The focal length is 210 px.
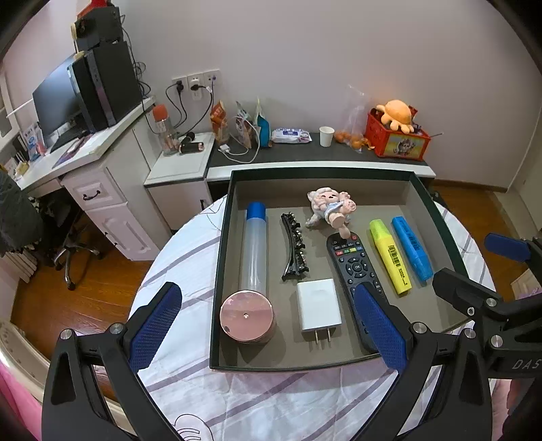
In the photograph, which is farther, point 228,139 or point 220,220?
point 228,139

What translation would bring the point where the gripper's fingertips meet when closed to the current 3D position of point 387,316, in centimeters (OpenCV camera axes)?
(5.2, 0.5, -5.8)

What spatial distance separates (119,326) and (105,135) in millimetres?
817

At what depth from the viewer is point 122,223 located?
0.776 m

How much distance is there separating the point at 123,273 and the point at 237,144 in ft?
3.233

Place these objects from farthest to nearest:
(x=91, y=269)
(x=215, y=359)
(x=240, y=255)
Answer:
(x=91, y=269), (x=240, y=255), (x=215, y=359)

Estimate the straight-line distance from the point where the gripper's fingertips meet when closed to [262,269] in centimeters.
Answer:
9.0

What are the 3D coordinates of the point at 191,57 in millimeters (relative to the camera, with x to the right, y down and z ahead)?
(-350, -775, 703)

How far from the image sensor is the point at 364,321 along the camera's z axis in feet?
0.299

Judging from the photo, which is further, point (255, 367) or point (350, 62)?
point (350, 62)

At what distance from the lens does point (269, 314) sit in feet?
0.510

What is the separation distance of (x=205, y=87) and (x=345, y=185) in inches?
35.58

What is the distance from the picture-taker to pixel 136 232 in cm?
83.2

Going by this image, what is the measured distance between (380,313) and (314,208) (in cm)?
18.8

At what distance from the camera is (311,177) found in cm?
27.4

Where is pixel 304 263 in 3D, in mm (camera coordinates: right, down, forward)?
(42, 45, 226)

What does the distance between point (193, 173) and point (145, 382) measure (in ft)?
2.582

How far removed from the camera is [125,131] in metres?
0.658

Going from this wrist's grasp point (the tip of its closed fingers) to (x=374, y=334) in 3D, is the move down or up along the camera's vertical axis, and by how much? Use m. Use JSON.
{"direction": "down", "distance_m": 0.018}

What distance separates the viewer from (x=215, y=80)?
2.664ft

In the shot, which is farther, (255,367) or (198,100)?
(198,100)

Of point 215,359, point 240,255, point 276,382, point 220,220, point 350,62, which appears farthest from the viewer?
point 350,62

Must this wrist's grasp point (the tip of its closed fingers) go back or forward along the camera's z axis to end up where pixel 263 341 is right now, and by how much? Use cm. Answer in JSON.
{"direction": "forward", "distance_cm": 4.0}

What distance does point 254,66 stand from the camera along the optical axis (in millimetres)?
766

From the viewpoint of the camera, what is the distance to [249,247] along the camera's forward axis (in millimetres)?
231

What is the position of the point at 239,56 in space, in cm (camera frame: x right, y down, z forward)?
(-12.1, -76.0, 72.6)

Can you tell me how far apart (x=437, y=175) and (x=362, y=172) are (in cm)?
165.0
